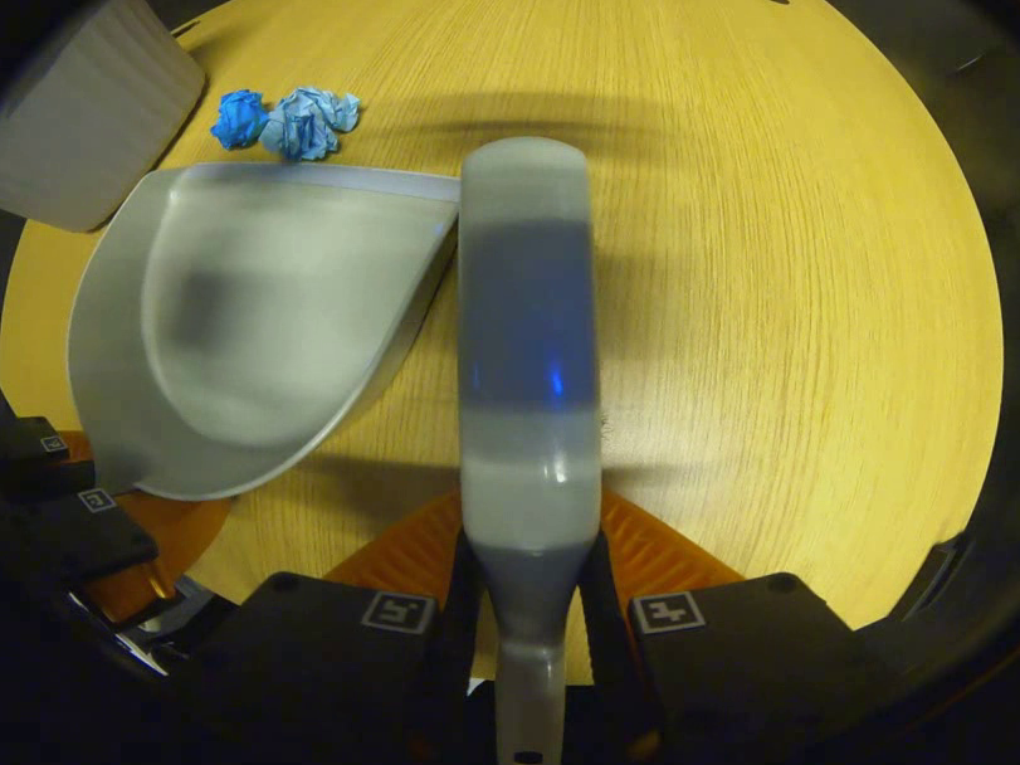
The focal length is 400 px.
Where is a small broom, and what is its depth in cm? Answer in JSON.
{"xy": [527, 344], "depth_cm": 9.4}
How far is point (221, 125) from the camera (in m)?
0.133
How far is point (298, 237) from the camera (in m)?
0.150
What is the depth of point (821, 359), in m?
0.134
